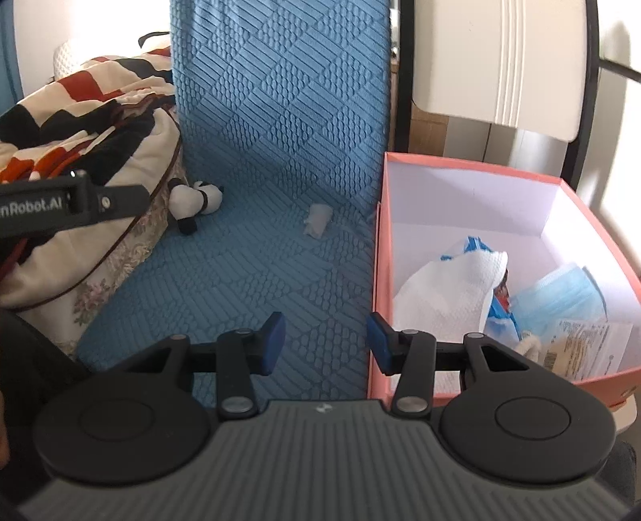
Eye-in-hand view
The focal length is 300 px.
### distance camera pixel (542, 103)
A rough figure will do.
32 cm

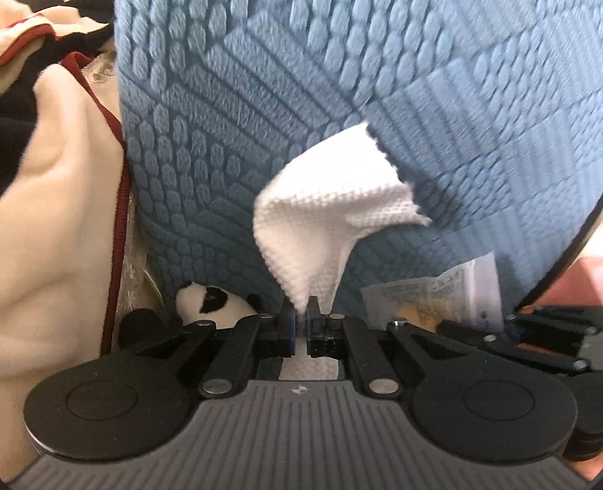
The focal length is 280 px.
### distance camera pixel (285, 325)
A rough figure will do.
10 cm

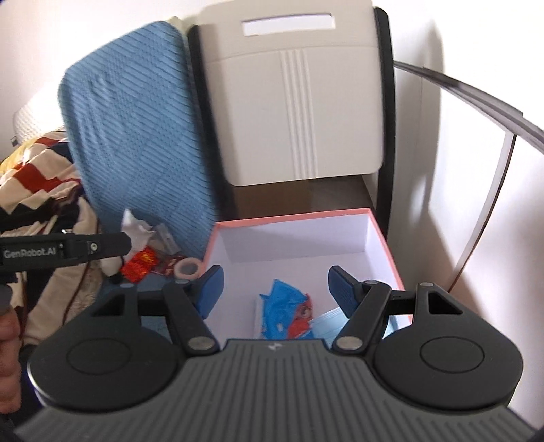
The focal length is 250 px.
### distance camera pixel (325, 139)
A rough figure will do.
43 cm

